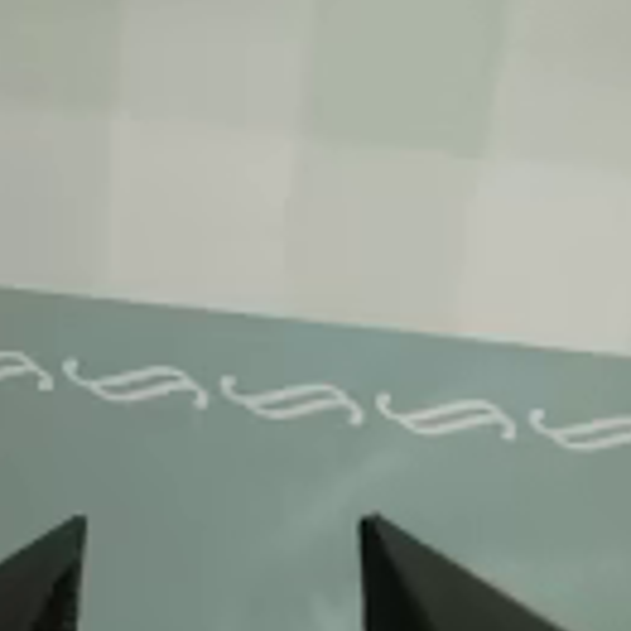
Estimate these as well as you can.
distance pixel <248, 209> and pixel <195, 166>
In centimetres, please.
1.6 cm or so.
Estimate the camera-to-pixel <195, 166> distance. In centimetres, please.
25.2 cm, roughly.
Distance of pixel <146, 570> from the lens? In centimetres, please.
27.6 cm from the camera.
